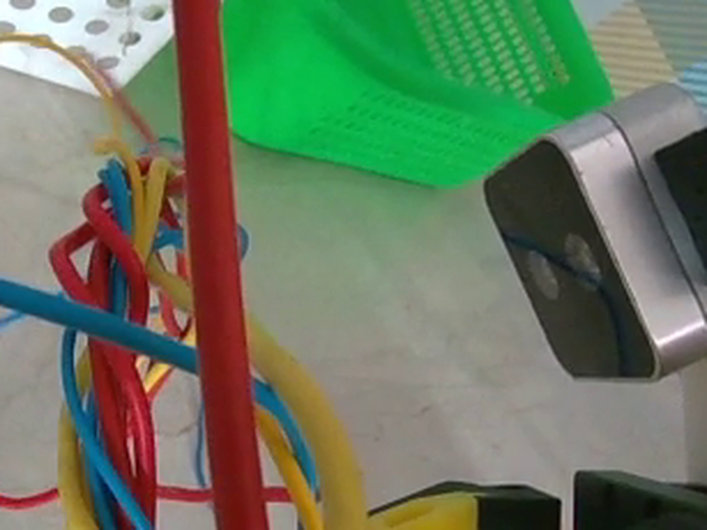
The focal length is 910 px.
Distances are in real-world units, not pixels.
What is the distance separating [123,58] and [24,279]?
10.3cm

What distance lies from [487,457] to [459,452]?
0.074 ft

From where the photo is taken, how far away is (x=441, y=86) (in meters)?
0.376

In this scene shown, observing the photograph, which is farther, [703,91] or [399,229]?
[703,91]

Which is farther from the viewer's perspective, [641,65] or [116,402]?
[641,65]

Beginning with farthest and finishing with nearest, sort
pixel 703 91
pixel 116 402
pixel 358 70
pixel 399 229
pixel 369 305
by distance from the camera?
pixel 703 91 → pixel 399 229 → pixel 369 305 → pixel 358 70 → pixel 116 402

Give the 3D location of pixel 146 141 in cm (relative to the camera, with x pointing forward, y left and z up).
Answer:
(38.0, 8.7, 5.1)

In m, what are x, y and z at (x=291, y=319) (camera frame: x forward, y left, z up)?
(0.387, 0.027, -0.024)

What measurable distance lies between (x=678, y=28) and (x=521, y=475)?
48.3 centimetres

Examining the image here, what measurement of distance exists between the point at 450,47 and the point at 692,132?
458mm

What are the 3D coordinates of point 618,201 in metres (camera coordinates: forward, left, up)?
(0.139, -0.040, 0.009)

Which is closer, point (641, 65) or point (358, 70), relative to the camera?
point (358, 70)

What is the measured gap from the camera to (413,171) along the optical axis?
48.8cm

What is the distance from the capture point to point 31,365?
0.285 m

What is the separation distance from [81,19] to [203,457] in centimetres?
16.3

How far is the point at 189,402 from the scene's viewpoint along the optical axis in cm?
32.4

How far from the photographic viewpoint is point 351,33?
34.6cm

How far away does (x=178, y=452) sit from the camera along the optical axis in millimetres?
308

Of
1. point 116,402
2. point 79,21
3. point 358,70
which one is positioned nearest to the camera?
point 116,402

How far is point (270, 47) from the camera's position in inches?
14.36

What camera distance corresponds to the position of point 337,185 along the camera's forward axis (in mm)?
466

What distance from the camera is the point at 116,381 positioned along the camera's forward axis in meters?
0.119

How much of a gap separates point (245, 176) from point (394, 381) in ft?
0.382
